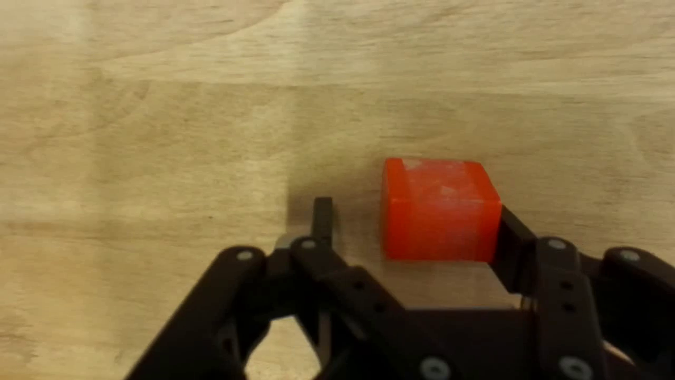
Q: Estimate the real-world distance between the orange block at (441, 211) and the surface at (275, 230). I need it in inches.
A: 3.2 in.
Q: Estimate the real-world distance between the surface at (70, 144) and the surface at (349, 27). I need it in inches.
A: 5.4 in.
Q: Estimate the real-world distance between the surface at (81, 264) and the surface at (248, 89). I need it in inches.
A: 4.9 in.
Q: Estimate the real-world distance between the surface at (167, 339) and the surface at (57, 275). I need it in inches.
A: 6.2 in.
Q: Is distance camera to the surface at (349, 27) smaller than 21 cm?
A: Yes.
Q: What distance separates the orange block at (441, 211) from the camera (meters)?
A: 0.136 m.
